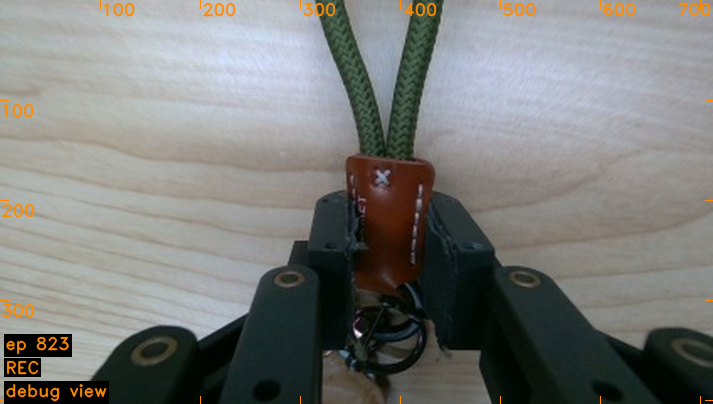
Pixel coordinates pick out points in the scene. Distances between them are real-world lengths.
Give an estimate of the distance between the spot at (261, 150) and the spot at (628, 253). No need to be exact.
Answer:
About 11 centimeters, straight-line.
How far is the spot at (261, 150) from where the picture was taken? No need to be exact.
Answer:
About 12 centimeters from the camera.
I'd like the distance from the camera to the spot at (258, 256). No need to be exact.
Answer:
I'd say 12 centimeters.
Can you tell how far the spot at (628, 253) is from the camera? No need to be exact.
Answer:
I'd estimate 11 centimeters.
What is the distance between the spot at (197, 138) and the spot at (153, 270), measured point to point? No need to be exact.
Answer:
roughly 5 centimeters
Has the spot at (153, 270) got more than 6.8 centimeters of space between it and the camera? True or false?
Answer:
True
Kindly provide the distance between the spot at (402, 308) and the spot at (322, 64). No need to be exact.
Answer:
About 7 centimeters.
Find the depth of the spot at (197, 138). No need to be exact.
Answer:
Looks like 12 centimeters.
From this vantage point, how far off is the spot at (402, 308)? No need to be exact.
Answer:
About 9 centimeters.
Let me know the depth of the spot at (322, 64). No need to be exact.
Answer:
Maybe 11 centimeters.
